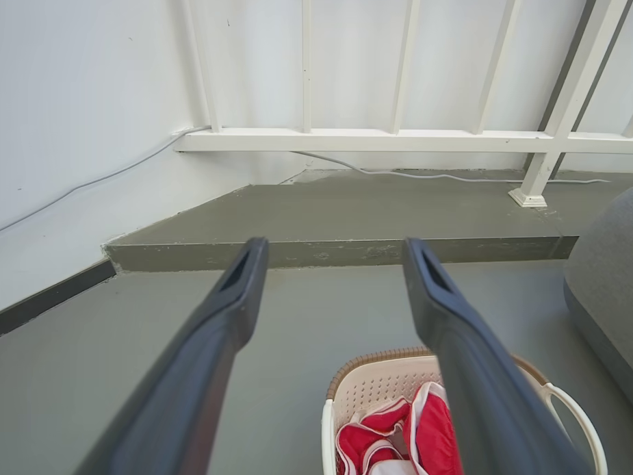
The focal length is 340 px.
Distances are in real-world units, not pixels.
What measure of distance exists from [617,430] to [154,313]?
0.805 m

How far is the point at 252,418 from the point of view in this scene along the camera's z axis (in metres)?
0.507

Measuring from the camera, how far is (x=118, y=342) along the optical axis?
60.3 centimetres

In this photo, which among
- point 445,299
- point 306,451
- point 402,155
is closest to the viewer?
point 445,299

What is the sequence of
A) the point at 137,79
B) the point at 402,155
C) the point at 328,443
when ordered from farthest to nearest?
the point at 402,155
the point at 137,79
the point at 328,443

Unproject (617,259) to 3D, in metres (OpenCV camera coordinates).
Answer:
(0.453, 0.033, 0.477)

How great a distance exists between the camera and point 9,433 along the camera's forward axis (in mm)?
477

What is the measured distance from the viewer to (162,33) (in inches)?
22.89

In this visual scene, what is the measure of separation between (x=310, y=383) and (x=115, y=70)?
618 mm

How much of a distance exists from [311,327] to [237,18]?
2.090 feet

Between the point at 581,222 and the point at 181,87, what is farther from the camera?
the point at 581,222

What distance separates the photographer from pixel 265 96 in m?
0.799

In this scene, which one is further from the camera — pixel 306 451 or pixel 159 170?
pixel 159 170

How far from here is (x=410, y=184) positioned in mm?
919

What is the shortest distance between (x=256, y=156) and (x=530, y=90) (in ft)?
2.534

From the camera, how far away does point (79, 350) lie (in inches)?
23.19

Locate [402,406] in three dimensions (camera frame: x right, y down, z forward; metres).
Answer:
(0.119, 0.235, 0.464)

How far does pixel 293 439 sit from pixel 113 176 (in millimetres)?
561

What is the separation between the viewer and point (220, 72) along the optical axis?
0.691m

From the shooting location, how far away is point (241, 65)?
72.1 centimetres

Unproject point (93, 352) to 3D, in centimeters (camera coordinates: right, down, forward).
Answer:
(-39.2, 20.2, 58.7)

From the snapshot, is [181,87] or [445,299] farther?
[181,87]

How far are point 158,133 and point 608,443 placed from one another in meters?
0.923
